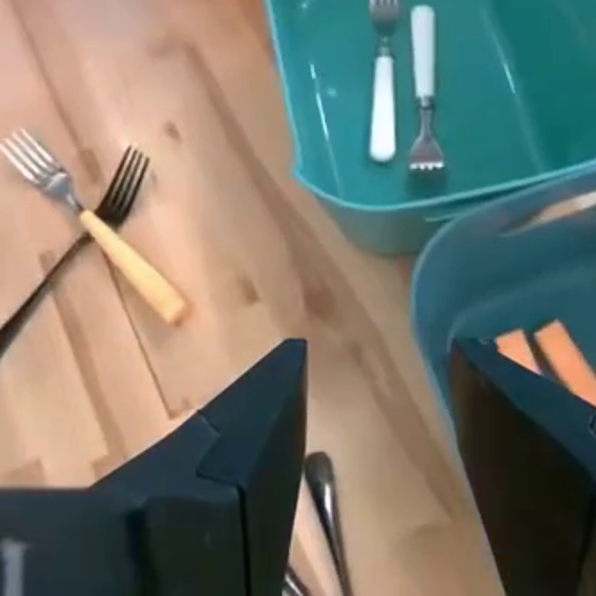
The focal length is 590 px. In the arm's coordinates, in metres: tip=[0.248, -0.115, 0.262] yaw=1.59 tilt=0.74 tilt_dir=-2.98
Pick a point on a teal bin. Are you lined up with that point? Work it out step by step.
Teal bin: pixel (541, 72)
Where the gripper would land if lowered vertically: (413, 462)
Error right in the picture ~ 0.094 m
Error up in the picture ~ 0.241 m
Picture right, in the arm's axes = (cos(yaw), sin(yaw)) = (cos(1.59), sin(1.59)) = (-0.019, 1.000)
Picture up, in the arm's axes = (-sin(yaw), cos(yaw)) = (-1.000, -0.019)
Move = error right * picture right + error up * picture up = 0.094 * (-0.019, 1.000) + 0.241 * (-1.000, -0.019) = (-0.243, 0.089) m
Goal = tip + move = (0.248, -0.115) + (-0.243, 0.089) = (0.005, -0.026) m
Length of the move = sqrt((-0.243)**2 + 0.089**2) = 0.259 m
Lined up (within 0.02 m)? 0.259 >= 0.02, so no
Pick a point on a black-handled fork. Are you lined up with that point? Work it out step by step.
Black-handled fork: pixel (117, 201)
Where the gripper would land if lowered vertically: (413, 462)
Error right in the picture ~ -0.207 m
Error up in the picture ~ 0.180 m
Picture right, in the arm's axes = (cos(yaw), sin(yaw)) = (cos(1.59), sin(1.59)) = (-0.019, 1.000)
Picture up, in the arm's axes = (-sin(yaw), cos(yaw)) = (-1.000, -0.019)
Move = error right * picture right + error up * picture up = -0.207 * (-0.019, 1.000) + 0.180 * (-1.000, -0.019) = (-0.176, -0.210) m
Goal = tip + move = (0.248, -0.115) + (-0.176, -0.210) = (0.072, -0.325) m
Length of the move = sqrt((-0.176)**2 + (-0.210)**2) = 0.274 m
Lined up (within 0.02 m)? 0.274 >= 0.02, so no
